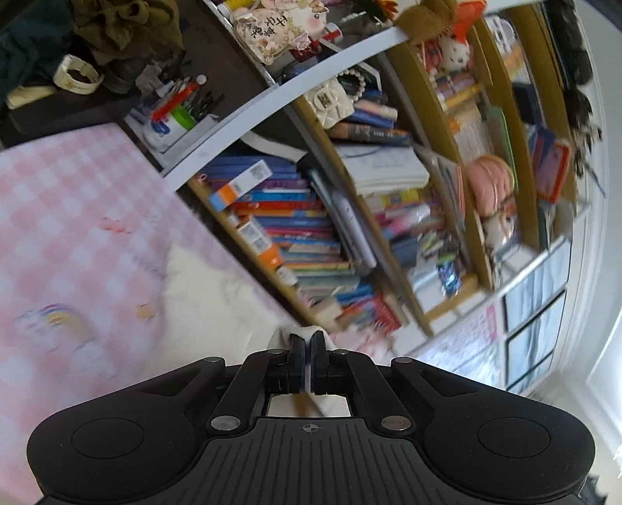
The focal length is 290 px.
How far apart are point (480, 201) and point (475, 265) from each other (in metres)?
0.301

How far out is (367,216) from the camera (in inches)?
26.86

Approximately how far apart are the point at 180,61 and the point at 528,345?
111.21 inches

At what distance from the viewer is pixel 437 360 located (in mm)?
1603

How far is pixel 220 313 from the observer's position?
1.463ft

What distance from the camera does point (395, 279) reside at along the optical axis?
928 mm

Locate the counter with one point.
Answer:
[58,232]

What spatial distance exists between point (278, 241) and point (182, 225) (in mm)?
294

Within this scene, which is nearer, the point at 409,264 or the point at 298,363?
the point at 298,363

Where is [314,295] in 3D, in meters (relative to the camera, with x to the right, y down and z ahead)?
(0.007, 0.082, 0.852)

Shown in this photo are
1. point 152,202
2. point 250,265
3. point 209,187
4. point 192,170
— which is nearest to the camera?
point 152,202

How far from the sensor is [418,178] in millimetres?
644

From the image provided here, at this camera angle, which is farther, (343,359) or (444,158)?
(444,158)

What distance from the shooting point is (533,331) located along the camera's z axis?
70.26 inches

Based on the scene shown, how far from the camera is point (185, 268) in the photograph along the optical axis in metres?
0.426

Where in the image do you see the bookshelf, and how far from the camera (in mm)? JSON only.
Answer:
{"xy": [311, 217], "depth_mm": 737}

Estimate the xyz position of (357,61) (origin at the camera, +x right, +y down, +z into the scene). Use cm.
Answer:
(9.2, -41.6, 47.2)

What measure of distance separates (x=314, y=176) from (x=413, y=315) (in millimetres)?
640

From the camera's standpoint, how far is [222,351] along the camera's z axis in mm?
385
